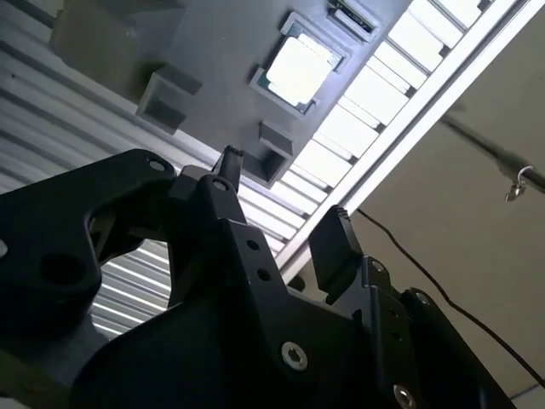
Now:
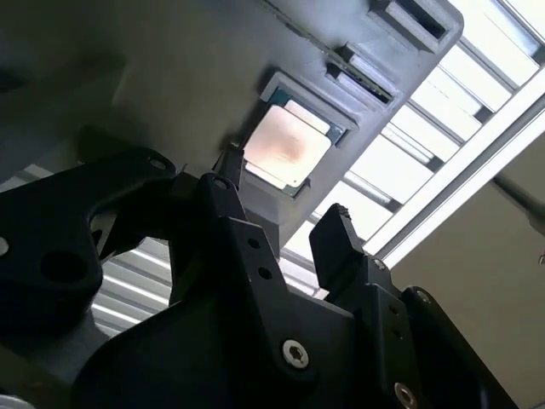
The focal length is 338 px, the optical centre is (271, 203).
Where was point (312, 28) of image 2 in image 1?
out of view
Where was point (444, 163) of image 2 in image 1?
[416, 90]
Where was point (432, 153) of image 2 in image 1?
[406, 82]
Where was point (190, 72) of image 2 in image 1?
[230, 13]
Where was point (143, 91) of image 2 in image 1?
[195, 28]
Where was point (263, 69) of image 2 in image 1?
[282, 11]
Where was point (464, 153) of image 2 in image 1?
[430, 84]
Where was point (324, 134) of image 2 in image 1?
[326, 60]
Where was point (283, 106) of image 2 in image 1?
[297, 38]
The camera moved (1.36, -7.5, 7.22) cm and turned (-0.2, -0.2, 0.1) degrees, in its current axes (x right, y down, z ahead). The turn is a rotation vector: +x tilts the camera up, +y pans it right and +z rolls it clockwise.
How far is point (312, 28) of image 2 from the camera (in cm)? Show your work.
Same point in image 1: out of view, so can't triangulate
Depth ≈ 17.5 cm
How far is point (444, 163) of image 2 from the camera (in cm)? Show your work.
Same point in image 1: (416, 90)
Lens distortion: small
Without the rotation = (416, 90) rotated by (0.2, 0.2, -0.1) degrees = (417, 88)
Disparity in y = 88 - 163 = -75 px
Pixels from centre = 88 - 203 = -115 px
Depth = (focal length · move down - pixels from centre · move ahead) / disparity = (338 · (-7.5) - (-115) · 7.22) / (-75) = (-2535 - (-830.3)) / (-75) = -1704.7 / (-75) = 22.7 cm
